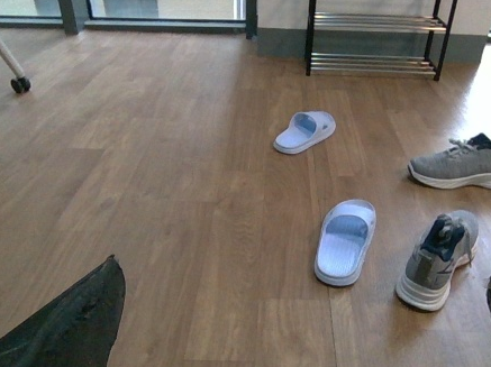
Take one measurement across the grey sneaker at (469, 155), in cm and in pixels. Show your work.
Real size ≈ 10.7 cm
Edges: (469, 184), (470, 138)
Size in the image = √((470 − 469)² + (184 − 138)²) = 46 px
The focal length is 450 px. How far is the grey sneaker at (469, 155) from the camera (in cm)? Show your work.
Distance = focal length × real size / size in the image = 450 × 10.7 / 46 = 104.7 cm
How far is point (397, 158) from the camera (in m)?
1.159
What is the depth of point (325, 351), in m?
0.674
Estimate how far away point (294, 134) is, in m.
1.212
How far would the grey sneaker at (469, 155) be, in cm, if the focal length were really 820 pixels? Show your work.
Distance = focal length × real size / size in the image = 820 × 10.7 / 46 = 190.7 cm
